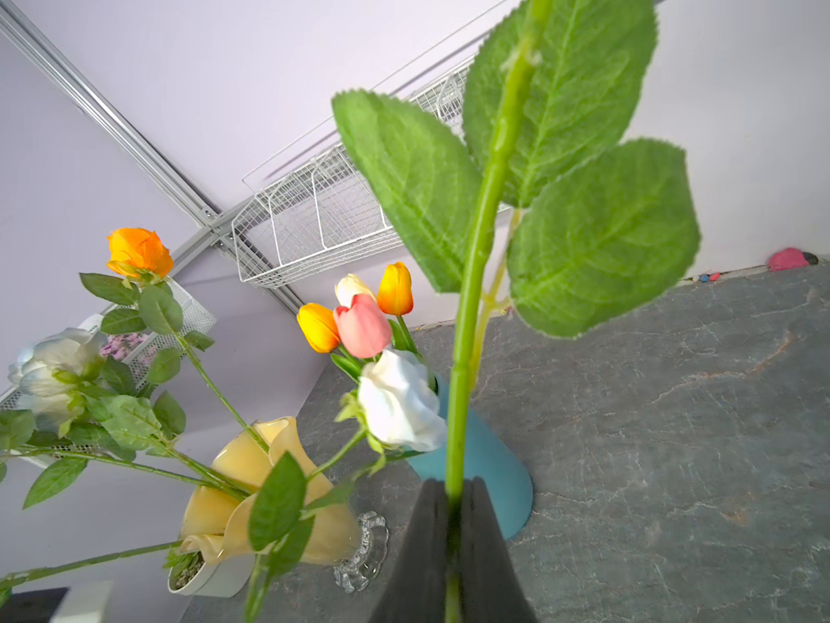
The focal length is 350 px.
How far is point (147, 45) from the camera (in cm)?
53.4
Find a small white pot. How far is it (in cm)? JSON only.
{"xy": [218, 580], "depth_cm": 53.0}
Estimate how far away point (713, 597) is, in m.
0.304
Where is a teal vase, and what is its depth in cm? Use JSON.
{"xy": [492, 461], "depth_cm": 36.8}
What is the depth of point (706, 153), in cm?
42.3
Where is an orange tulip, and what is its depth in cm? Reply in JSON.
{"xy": [395, 297], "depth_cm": 30.8}
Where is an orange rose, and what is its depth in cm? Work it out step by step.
Position in the image: (139, 249)
Opposite edges: (140, 228), (140, 269)
Span in the image = 269 - 228 = 41 px
Physical span ≈ 4.7 cm
Depth = focal length · physical span / span in the image = 350 · 4.7 / 41 = 40.1 cm
